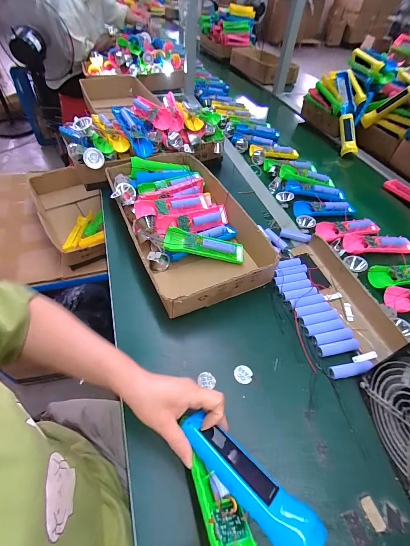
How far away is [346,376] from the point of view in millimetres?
401

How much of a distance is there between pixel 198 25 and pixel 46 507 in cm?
226.4

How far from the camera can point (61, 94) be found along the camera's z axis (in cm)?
184.9

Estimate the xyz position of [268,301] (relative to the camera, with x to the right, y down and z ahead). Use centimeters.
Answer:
(11.6, 5.3, 48.8)

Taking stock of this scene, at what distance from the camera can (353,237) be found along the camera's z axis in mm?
596

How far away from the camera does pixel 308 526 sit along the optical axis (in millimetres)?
234

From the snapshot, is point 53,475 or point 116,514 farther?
point 116,514

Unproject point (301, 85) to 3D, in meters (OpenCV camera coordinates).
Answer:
(0.492, -0.959, 1.358)

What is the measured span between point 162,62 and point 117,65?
8.06 inches

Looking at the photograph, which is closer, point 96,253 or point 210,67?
point 96,253

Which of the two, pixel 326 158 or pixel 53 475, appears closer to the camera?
pixel 53 475

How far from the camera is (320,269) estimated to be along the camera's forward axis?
0.52 m

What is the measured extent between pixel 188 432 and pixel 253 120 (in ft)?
3.35

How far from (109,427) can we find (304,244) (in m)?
0.52

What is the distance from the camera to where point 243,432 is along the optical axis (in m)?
0.35

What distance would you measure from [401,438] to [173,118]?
0.77 m

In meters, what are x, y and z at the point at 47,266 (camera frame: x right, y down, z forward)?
(-0.446, -0.018, 0.753)

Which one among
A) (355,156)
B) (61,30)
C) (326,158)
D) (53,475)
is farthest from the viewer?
(61,30)

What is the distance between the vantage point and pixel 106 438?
425 mm

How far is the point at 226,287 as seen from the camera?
439 millimetres

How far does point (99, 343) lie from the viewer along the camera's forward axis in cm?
33.2

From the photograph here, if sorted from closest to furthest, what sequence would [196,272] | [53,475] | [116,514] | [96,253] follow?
[53,475]
[116,514]
[196,272]
[96,253]

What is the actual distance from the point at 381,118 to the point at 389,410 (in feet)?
3.01
